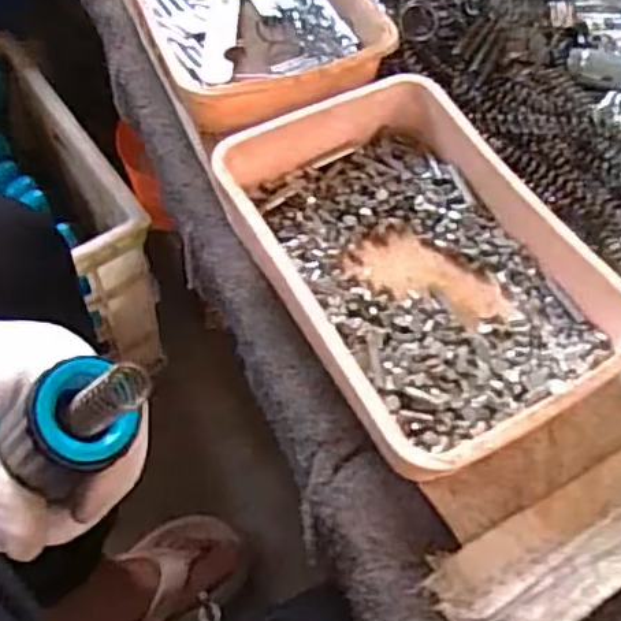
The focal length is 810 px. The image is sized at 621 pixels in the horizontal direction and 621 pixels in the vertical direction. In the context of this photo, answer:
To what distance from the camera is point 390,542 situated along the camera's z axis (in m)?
0.358

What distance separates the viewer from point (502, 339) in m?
0.406

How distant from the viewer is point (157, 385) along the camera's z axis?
106.0 centimetres

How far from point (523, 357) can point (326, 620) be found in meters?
0.193

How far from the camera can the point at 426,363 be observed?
1.275 feet

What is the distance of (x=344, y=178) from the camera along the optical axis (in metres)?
0.451

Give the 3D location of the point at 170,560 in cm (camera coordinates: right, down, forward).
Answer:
(-14.6, 25.1, 88.7)

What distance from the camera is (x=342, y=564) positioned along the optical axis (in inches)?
14.28

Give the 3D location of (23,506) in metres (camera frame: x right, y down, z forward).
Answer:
(-0.089, 0.059, 0.263)

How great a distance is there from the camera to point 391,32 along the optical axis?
47.0 centimetres

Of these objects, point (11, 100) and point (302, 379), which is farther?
point (11, 100)

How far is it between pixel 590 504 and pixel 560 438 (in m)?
0.031

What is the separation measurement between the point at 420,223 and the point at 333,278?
0.063 m

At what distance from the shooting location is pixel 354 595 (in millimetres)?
359

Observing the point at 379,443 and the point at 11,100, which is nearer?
the point at 379,443

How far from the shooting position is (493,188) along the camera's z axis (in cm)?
43.5

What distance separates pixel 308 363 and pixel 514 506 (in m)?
0.112

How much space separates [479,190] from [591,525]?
17.6 cm

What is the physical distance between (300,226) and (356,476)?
13.5cm

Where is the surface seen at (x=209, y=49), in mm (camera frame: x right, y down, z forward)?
(-66, -172, 508)
